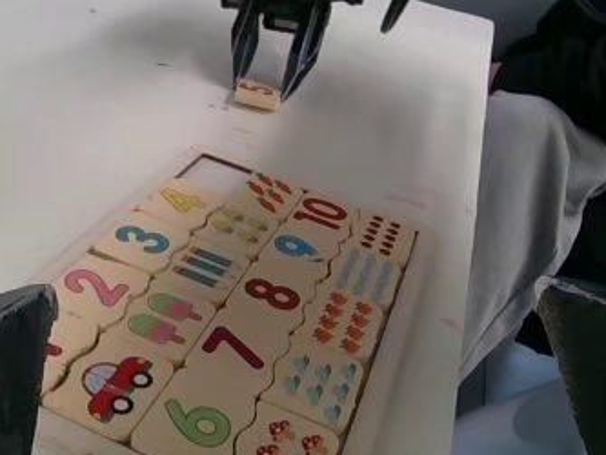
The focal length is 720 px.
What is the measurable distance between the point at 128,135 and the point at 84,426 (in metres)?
0.20

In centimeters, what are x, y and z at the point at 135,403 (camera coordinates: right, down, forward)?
(-4.9, 5.2, 20.6)

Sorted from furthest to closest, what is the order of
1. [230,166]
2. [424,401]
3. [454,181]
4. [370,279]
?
[454,181]
[230,166]
[370,279]
[424,401]

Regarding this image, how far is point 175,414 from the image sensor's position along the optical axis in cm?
20.6

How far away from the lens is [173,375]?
219 millimetres

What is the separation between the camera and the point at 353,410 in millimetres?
234

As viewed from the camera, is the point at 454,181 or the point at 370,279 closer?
the point at 370,279

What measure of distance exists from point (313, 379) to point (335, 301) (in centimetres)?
4.8

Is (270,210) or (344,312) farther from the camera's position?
(270,210)

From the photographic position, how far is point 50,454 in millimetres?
184

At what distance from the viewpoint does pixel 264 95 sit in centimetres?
43.4

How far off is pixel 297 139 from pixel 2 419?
34.3 cm

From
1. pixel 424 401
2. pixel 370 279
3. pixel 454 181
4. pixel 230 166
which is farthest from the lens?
pixel 454 181

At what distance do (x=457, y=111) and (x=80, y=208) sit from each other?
0.31m

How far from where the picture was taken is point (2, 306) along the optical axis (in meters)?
0.08

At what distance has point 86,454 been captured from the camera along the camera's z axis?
0.19 metres

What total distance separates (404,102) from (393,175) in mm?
119

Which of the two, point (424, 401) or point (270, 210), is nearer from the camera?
point (424, 401)

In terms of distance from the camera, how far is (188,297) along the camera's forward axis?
0.25 m

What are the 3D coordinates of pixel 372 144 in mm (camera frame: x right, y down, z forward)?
(40, -49, 430)

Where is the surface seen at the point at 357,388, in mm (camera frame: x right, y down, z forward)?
(18, 54, 242)

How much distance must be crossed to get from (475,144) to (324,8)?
13.1cm

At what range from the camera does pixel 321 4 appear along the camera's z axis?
1.512 ft
